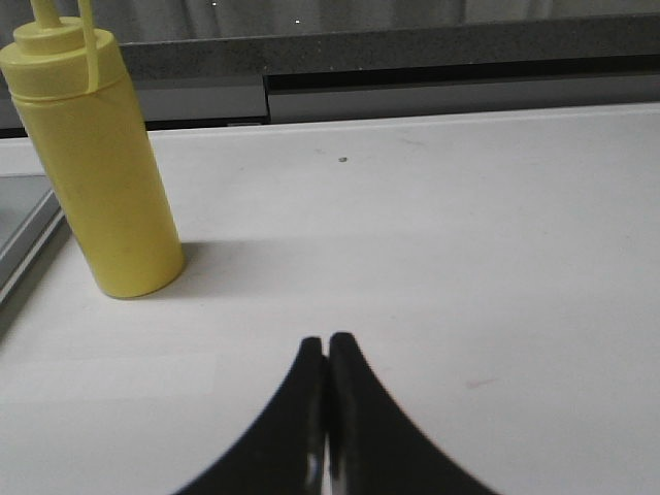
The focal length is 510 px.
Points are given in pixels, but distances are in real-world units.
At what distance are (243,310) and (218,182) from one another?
18.0 centimetres

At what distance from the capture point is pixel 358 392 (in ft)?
0.285

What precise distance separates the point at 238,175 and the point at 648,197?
13.87 inches

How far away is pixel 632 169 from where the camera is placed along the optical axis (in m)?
0.449

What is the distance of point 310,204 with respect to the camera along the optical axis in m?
0.439

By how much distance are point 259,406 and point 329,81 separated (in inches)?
15.38

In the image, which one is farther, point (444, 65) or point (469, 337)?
point (444, 65)

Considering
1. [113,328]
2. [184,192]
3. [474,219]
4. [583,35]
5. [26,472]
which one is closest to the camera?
[26,472]

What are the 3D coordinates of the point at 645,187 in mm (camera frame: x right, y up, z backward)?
(264, 40, -425)

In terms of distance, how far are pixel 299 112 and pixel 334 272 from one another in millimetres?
271

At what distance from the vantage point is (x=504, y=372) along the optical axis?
11.22 inches

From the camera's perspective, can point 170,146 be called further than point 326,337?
Yes

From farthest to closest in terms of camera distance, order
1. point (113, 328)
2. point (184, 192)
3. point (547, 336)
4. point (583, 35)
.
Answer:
point (583, 35)
point (184, 192)
point (113, 328)
point (547, 336)

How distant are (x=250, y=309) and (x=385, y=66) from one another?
309mm

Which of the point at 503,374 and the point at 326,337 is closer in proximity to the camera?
the point at 503,374

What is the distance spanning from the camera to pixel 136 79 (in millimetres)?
538

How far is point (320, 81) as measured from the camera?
0.564 metres

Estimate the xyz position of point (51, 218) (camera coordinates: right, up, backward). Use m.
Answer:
(-0.213, 0.014, -0.395)

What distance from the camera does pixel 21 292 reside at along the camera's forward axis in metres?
0.365

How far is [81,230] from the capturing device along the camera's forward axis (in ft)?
1.051

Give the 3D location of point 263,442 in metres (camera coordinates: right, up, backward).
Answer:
(-0.009, -0.029, -0.072)

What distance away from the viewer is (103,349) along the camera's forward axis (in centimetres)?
31.8

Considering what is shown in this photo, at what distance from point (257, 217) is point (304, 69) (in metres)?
0.189
